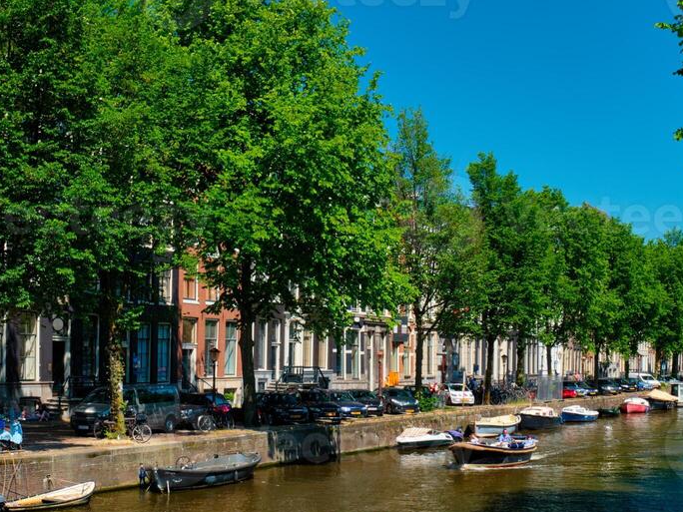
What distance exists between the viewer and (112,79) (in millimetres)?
38175

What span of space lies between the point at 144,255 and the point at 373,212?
11280 mm

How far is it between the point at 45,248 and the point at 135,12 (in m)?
12.4

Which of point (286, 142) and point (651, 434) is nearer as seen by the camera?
point (286, 142)

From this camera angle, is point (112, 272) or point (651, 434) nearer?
point (112, 272)

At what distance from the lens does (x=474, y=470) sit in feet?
157

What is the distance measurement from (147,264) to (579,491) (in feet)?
61.1

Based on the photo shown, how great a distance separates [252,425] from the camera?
47.9 metres

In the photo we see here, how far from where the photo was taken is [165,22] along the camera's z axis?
45.4 m

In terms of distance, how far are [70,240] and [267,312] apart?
57.0 ft

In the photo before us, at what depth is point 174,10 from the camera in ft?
150

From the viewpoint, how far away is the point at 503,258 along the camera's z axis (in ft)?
255

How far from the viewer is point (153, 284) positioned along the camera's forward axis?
57172 mm

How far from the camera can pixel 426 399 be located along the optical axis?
66934mm

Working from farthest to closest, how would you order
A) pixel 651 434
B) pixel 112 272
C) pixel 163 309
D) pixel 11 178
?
pixel 651 434 → pixel 163 309 → pixel 112 272 → pixel 11 178

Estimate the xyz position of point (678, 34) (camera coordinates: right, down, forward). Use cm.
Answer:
(875, -580, 2895)

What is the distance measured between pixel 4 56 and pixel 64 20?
2.32 m

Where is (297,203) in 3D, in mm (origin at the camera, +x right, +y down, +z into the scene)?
(-1870, -2195, 44468)

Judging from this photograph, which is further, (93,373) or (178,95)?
(93,373)

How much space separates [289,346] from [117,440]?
36002 mm

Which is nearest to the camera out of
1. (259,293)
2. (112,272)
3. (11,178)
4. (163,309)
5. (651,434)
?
(11,178)

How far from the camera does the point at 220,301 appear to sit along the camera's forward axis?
48.7 metres

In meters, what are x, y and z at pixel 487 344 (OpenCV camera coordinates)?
(10.61, 6.50, 80.09)
